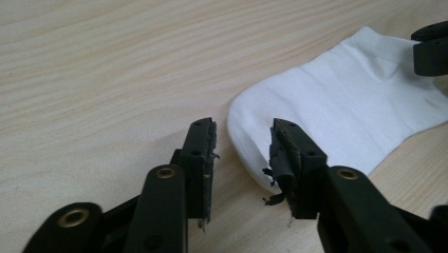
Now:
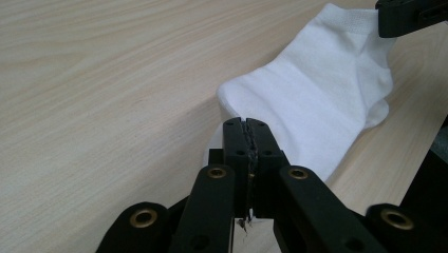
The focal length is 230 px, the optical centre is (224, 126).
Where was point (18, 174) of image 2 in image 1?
out of view
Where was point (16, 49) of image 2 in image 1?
[143, 118]
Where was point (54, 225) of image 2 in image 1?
out of view
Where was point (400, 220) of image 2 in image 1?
on the gripper
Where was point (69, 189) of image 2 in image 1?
out of view
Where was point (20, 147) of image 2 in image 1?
out of view
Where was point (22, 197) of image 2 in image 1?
out of view
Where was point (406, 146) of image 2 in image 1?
out of view
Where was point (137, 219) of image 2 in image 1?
on the gripper
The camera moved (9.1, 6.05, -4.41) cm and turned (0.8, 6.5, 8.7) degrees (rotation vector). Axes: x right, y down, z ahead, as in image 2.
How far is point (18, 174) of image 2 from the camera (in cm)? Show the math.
Match in image 1: out of view, so can't triangulate
Depth by eye ~ 12.5 cm
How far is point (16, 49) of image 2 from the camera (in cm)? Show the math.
Match in image 1: (143, 118)
Lens distortion: small
Without the rotation = (143, 118) rotated by (-0.8, -6.5, -8.7) degrees = (112, 136)
Disparity in x = 112 - 16 = 96 px
Pixels from centre = 112 - 224 = -112 px
Depth = (focal length * move right - pixels from centre * move ahead) / disparity = (230 * 9.1 - (-112) * (-4.41)) / 96 = (2093 - 493.92) / 96 = 1599.08 / 96 = 16.7 cm
